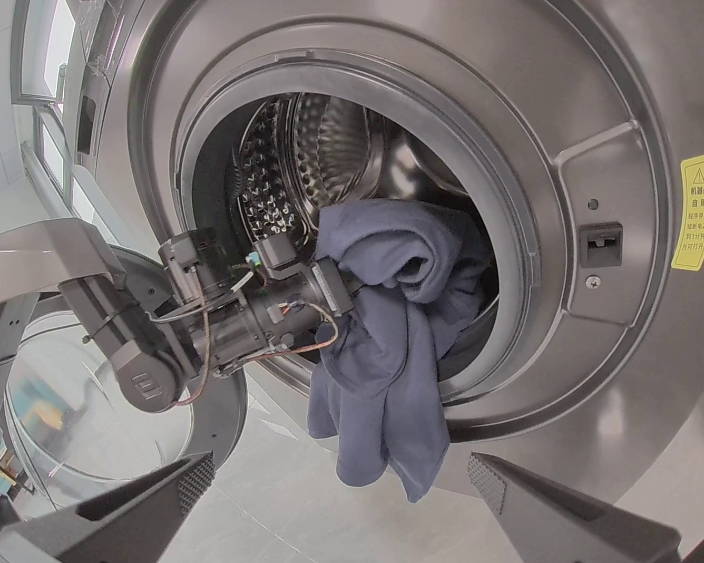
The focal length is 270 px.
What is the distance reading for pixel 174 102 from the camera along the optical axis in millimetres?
171

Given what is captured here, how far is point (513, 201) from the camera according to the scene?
0.119 m

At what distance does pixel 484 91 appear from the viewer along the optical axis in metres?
0.100

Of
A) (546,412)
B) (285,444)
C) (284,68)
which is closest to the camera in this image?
(284,68)

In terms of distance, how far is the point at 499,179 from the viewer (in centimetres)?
11.7

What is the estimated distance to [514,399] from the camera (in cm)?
19.7

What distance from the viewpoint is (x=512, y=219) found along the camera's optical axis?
0.124m

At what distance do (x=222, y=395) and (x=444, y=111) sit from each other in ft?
1.303

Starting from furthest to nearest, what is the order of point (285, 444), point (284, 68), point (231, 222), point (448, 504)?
point (285, 444) → point (448, 504) → point (231, 222) → point (284, 68)

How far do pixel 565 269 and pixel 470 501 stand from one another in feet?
1.536

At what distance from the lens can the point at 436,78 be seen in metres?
0.105

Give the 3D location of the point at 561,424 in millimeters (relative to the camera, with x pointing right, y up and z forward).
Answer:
(180, -114, 178)

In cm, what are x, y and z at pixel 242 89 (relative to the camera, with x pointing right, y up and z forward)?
(-6.3, 11.7, 14.1)

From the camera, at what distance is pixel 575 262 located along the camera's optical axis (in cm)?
12.0

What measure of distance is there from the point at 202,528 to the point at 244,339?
74.4 cm

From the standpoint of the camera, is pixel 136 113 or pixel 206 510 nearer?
pixel 136 113

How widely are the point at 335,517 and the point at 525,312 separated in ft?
1.826

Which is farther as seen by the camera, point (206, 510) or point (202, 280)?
point (206, 510)

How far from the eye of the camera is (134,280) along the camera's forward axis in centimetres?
27.2

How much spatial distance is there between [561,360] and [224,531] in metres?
0.794

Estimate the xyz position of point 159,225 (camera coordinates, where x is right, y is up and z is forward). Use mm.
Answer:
(-235, 76, 293)

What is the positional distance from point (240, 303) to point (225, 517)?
700mm

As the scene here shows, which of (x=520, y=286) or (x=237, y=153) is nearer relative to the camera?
(x=520, y=286)
